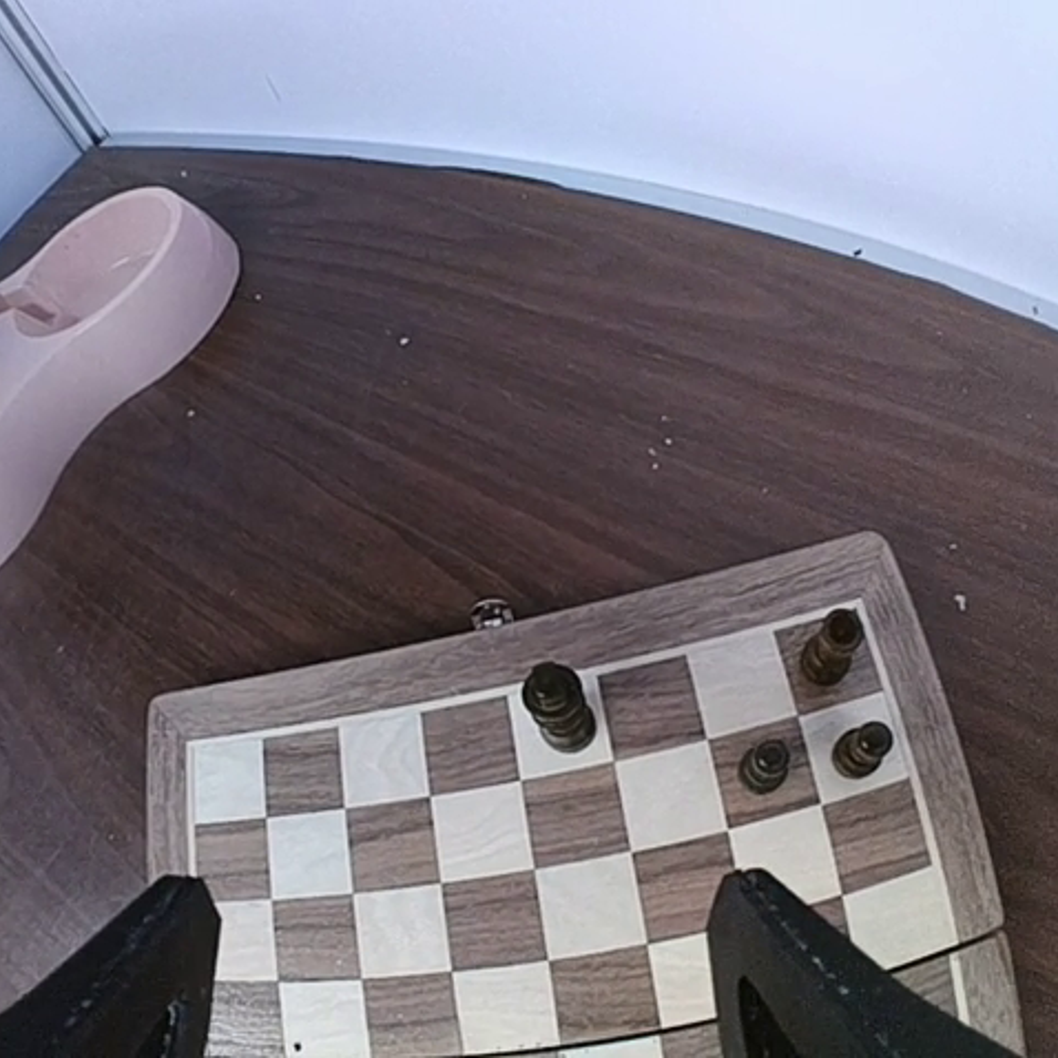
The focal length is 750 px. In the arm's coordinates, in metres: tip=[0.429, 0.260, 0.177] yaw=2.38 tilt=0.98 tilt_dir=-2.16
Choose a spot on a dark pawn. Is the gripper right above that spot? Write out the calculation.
Dark pawn: pixel (552, 693)
Going straight down, the gripper lands at: (580, 924)
Gap right in the picture ≈ 0.003 m
Gap up in the picture ≈ 0.059 m
Picture right, in the arm's axes = (cos(yaw), sin(yaw)) = (cos(2.38), sin(2.38)) = (-0.724, 0.690)
Picture up, in the arm's axes = (-sin(yaw), cos(yaw)) = (-0.690, -0.724)
Move = gap right * picture right + gap up * picture up = 0.003 * (-0.724, 0.690) + 0.059 * (-0.690, -0.724) = (-0.043, -0.041) m
New position = tip + move = (0.429, 0.260) + (-0.043, -0.041) = (0.386, 0.219) m
Distance to move = sqrt((-0.043)^2 + (-0.041)^2) = 0.059 m
Lined up (within 0.02 m)? 0.059 >= 0.02, so no
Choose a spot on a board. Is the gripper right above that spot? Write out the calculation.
Board: pixel (437, 882)
Going straight down, the gripper lands at: (580, 924)
Gap right in the picture ≈ -0.044 m
Gap up in the picture ≈ 0.016 m
Picture right, in the arm's axes = (cos(yaw), sin(yaw)) = (cos(2.38), sin(2.38)) = (-0.724, 0.690)
Picture up, in the arm's axes = (-sin(yaw), cos(yaw)) = (-0.690, -0.724)
Move = gap right * picture right + gap up * picture up = -0.044 * (-0.724, 0.690) + 0.016 * (-0.690, -0.724) = (0.021, -0.042) m
New position = tip + move = (0.429, 0.260) + (0.021, -0.042) = (0.450, 0.218) m
Distance to move = sqrt(0.021^2 + (-0.042)^2) = 0.047 m
Lined up (within 0.02 m)? 0.047 >= 0.02, so no
